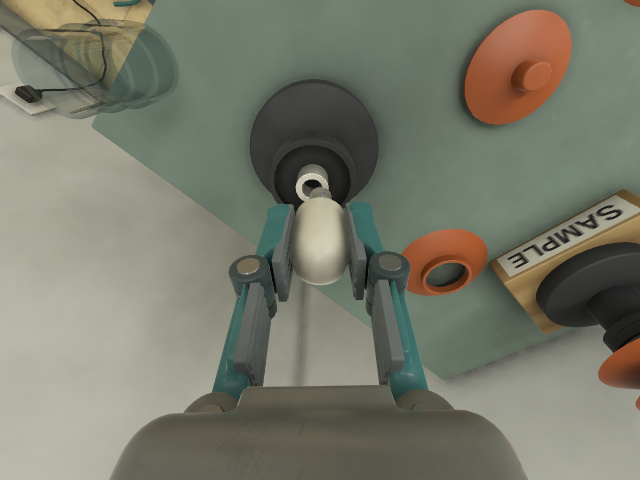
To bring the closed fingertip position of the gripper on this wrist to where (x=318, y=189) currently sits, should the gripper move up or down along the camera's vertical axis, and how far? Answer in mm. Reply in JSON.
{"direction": "up", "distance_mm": 30}

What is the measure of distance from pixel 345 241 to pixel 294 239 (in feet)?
0.074

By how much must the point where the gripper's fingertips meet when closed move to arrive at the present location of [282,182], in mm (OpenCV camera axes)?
(-30, -45, 83)

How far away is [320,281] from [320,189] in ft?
0.214

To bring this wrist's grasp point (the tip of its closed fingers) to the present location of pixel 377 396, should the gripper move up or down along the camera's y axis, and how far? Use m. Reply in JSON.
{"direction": "down", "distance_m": 0.032}

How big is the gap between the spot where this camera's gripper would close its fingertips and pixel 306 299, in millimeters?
999

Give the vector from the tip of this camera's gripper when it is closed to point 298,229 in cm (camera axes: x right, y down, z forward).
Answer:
(-1.0, -0.5, -0.9)

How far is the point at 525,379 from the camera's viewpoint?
0.464 meters

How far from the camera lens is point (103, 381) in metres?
0.514

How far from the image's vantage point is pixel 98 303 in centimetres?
58.0

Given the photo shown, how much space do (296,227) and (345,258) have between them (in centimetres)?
2.8

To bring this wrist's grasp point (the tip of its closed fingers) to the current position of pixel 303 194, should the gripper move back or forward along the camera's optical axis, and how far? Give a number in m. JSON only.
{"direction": "forward", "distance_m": 0.070}

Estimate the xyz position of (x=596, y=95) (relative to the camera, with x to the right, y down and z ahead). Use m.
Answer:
(0.243, -0.127, 0.245)

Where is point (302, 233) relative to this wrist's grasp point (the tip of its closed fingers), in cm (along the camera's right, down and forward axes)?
(-0.8, -0.3, -1.5)

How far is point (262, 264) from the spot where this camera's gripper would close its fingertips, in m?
0.040

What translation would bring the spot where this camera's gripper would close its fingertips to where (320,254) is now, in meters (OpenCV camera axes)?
(0.000, 0.006, -0.022)

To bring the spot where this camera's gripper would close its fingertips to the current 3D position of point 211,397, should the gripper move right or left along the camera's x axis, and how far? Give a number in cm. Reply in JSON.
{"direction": "left", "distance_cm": 2.6}

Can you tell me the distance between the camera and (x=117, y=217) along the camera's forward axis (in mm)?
724

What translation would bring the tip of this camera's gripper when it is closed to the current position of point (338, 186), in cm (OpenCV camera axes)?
(1.5, -4.2, 8.5)

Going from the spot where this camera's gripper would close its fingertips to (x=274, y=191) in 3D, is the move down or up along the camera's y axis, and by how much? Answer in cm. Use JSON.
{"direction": "up", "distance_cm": 3.7}
